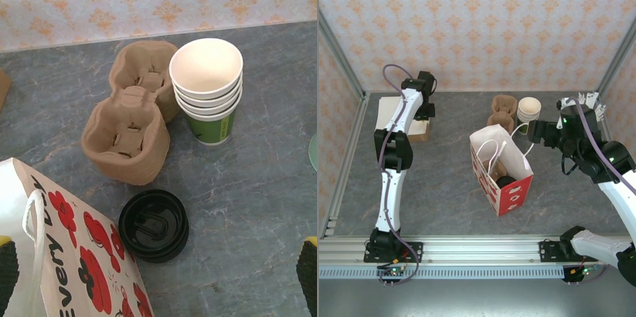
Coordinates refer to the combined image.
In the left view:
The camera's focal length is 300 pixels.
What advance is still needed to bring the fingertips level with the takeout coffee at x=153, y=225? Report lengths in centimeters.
For the fingertips to be even with the takeout coffee at x=153, y=225, the arm must advance 24.7 cm.
